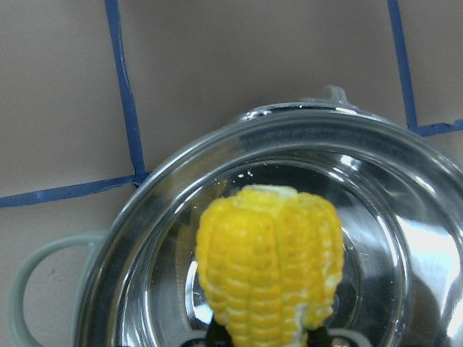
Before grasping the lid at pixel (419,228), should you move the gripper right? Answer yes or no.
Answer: Yes
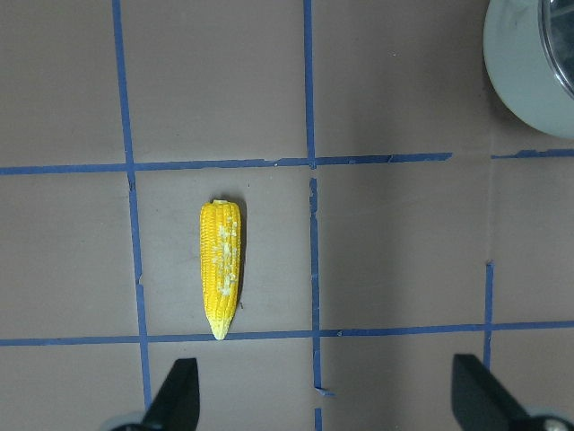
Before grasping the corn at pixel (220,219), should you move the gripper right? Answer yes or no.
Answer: No
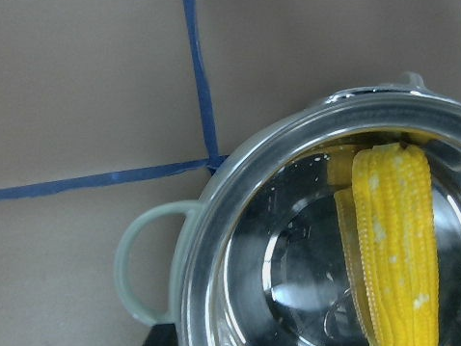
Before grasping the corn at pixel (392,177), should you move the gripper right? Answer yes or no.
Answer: Yes
